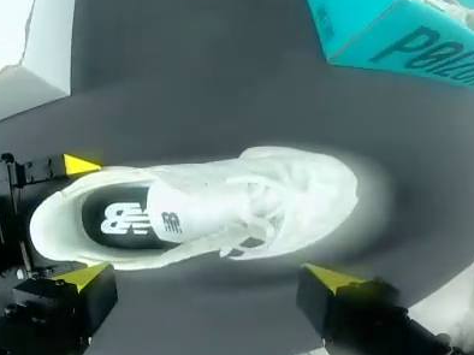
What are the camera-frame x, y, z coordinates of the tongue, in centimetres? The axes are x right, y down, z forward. [-1.6, 2.6, 18.6]
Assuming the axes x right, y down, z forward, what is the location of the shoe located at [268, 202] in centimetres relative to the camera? [4.3, 1.9, 18.3]
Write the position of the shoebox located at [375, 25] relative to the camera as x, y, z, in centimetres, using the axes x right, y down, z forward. [15.4, -14.0, 16.8]
